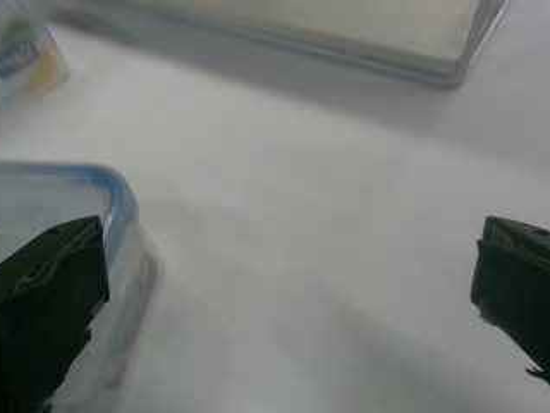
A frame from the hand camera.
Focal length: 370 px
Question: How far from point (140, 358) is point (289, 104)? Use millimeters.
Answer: I get 149 mm.

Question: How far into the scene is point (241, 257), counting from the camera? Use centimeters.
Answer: That's 16.0 cm.

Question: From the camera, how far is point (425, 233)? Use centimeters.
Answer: The depth is 15.7 cm.

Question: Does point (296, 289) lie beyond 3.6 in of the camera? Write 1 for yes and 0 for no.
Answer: 1

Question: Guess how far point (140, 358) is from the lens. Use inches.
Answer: I'd say 5.5 in.

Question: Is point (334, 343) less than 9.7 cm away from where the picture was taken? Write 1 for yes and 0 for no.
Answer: 0

